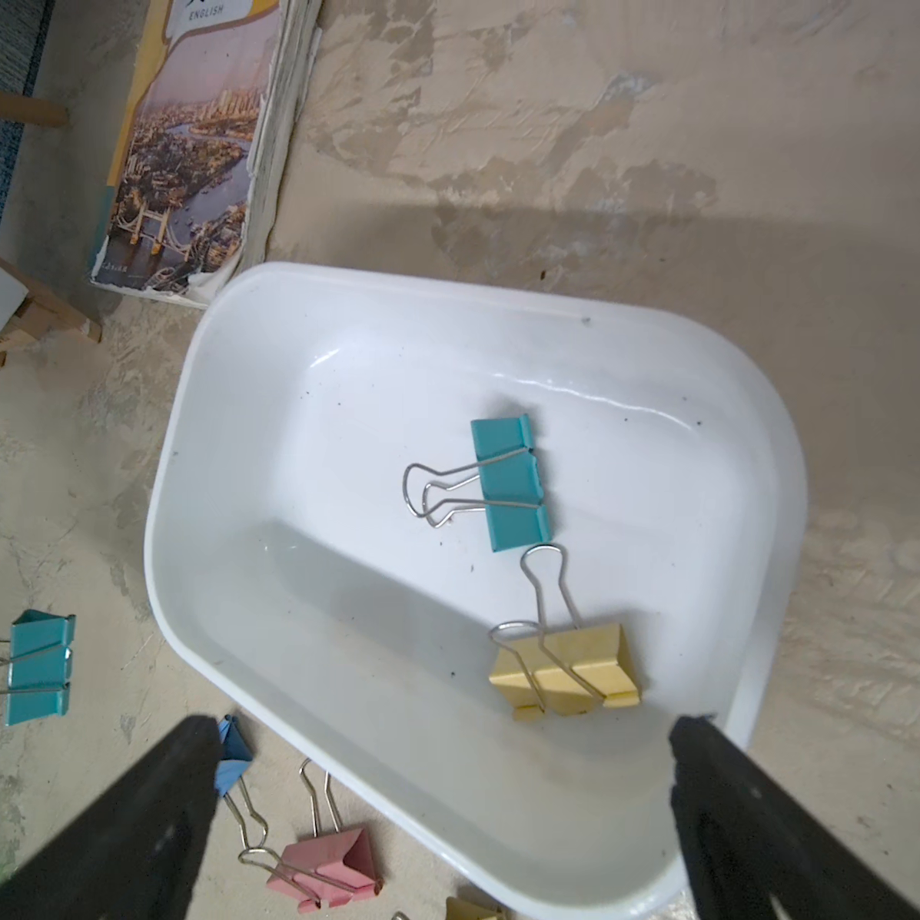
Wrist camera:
> Is the small teal metal binder clip at (506, 469) less than 7 centimetres away from the gripper tips or not?
no
> Would lining up on the yellow binder clip at (568, 670) mean heading right?
yes
> How far in the gripper's pointing direction does the yellow binder clip at (568, 670) lie beyond the fingertips?
It's 7.4 centimetres.
